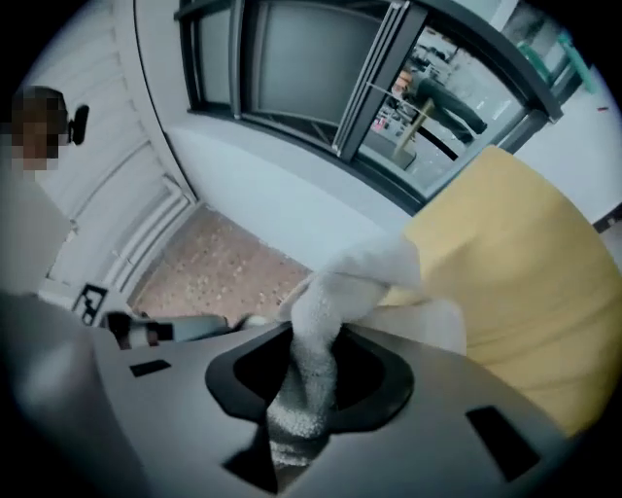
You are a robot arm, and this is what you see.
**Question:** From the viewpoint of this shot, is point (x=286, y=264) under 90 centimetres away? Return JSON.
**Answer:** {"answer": false}

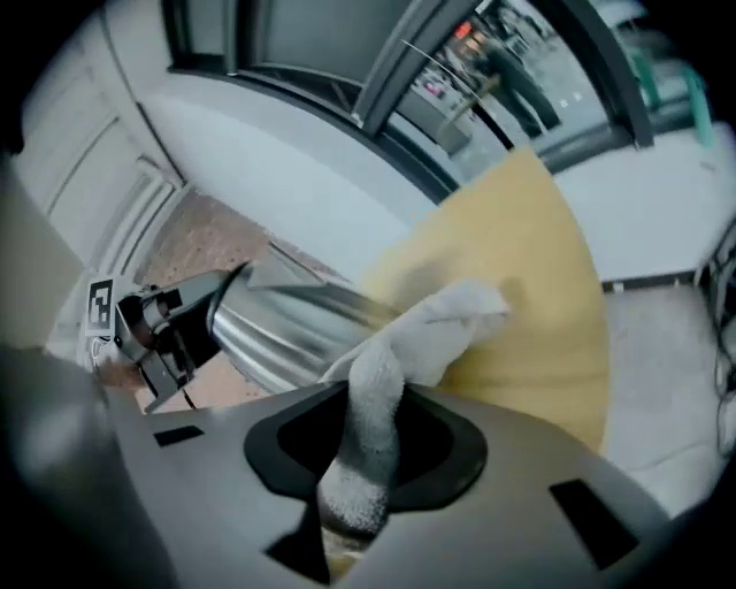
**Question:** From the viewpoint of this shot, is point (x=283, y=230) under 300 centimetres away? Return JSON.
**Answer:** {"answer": true}

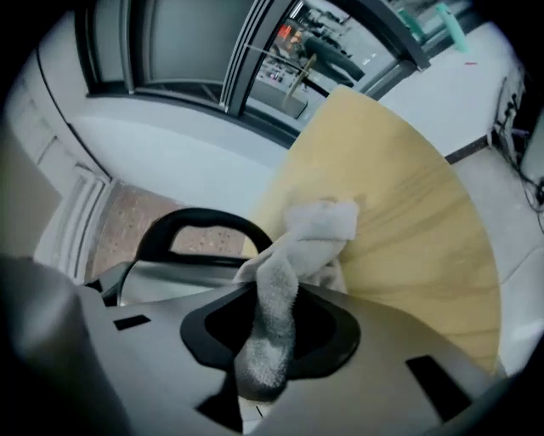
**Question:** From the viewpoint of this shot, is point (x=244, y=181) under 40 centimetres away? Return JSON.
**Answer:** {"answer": false}

